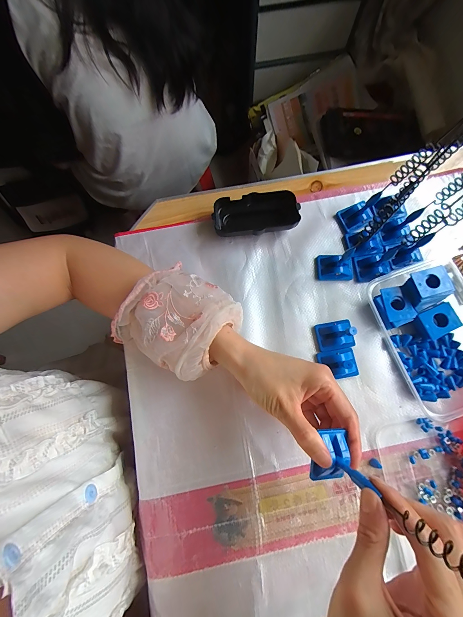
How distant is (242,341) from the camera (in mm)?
284

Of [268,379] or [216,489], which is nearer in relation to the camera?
[268,379]

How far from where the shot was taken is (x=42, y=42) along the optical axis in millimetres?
465

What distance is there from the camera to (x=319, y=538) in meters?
0.296

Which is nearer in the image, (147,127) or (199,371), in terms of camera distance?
(199,371)

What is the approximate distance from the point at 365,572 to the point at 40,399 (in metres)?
0.299

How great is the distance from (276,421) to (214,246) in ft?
0.772

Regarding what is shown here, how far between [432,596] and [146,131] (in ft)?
2.414

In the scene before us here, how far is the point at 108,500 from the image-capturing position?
28.9cm

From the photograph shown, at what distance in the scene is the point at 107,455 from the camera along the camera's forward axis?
0.334m

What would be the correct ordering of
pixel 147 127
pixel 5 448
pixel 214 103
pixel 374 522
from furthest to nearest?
pixel 214 103, pixel 147 127, pixel 5 448, pixel 374 522

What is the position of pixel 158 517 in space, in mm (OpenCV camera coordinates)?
(-81, 231, 303)

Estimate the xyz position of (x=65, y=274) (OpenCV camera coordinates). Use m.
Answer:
(-0.183, -0.037, 0.301)

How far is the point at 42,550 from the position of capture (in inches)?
8.34

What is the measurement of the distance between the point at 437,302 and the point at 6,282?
0.459m

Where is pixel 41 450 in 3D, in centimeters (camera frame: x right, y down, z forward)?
(-17.5, 13.1, 25.2)

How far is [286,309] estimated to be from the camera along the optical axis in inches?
13.96

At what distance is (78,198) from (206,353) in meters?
1.118

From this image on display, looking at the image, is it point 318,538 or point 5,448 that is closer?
point 5,448

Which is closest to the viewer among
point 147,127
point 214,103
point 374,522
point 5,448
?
point 374,522

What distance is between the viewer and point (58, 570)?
0.208 m

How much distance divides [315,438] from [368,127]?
922 millimetres

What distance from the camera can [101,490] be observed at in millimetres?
289
